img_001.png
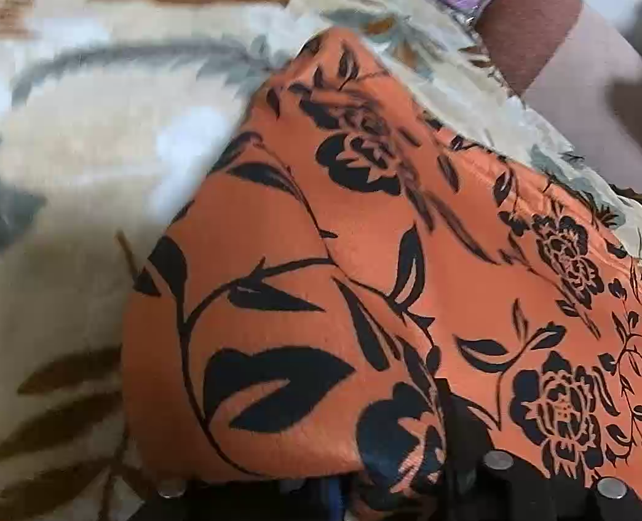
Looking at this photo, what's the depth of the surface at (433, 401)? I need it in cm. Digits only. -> 8.6
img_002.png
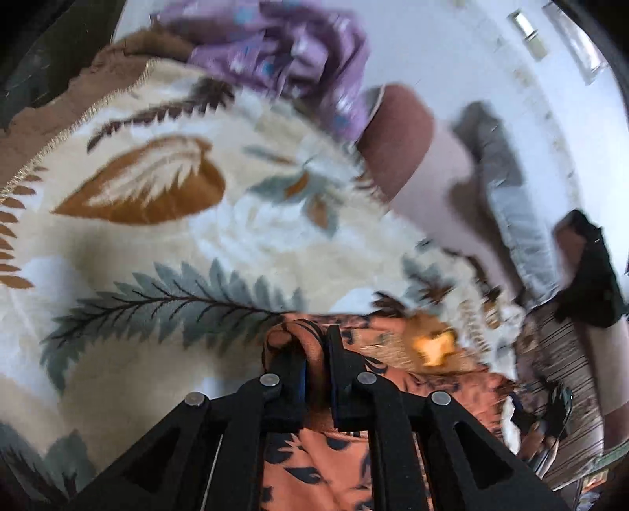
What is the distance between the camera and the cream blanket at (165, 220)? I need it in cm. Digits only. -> 16.2
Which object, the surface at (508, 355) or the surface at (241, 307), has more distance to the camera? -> surface at (508, 355)
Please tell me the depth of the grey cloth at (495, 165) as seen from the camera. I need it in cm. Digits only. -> 37.8
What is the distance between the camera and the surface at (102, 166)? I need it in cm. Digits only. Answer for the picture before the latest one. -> 13.7
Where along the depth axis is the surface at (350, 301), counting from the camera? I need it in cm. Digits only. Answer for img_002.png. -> 24.9
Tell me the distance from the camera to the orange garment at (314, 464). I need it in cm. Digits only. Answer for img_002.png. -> 13.6
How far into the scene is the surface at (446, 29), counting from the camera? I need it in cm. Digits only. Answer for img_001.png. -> 36.5
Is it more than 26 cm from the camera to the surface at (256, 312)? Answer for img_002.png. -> No.
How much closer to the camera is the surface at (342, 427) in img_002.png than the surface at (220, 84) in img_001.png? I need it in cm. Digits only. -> 12.3
